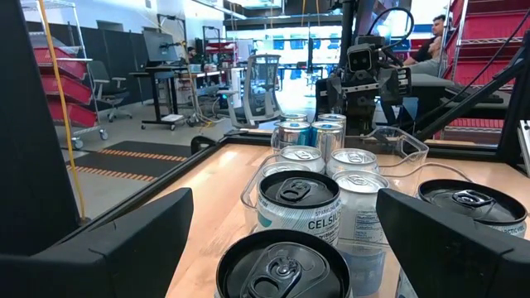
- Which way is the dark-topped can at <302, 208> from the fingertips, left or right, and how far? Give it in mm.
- 11 millimeters right
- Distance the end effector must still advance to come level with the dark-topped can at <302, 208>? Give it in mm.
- approx. 46 millimeters
